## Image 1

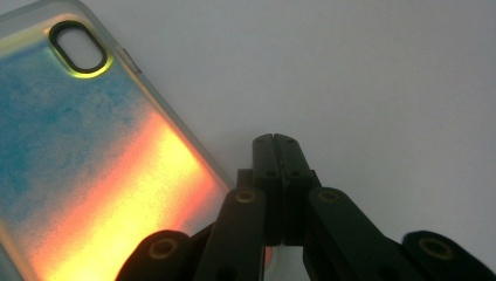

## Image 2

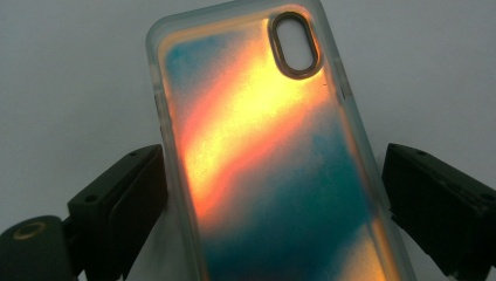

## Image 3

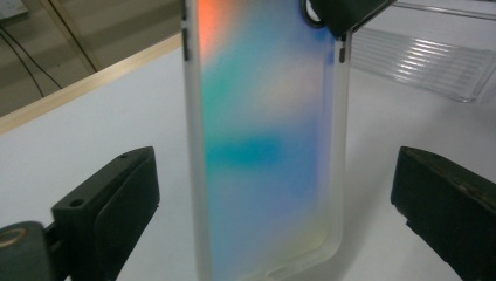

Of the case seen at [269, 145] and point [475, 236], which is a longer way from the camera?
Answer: case seen at [269, 145]
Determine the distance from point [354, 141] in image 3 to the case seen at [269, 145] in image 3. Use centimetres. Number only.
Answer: 12.7
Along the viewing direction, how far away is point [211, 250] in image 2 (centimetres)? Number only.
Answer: 8.7
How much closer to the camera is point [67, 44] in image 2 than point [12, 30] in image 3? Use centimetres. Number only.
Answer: 90.1
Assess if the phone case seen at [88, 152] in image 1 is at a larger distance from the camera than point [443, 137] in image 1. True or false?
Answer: False.
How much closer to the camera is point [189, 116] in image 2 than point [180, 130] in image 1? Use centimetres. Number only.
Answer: 2.0
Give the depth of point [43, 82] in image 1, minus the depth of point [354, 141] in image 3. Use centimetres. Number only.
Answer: -10.4
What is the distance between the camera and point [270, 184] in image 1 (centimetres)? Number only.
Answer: 7.7
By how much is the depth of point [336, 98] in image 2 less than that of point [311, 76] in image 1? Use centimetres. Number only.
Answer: 3.0
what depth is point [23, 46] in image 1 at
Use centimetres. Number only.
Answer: 11.3
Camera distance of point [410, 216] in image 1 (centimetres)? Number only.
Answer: 12.3
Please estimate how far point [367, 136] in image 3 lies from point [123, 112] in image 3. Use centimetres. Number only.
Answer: 25.8
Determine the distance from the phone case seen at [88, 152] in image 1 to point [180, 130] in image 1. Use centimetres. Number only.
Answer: 3.8
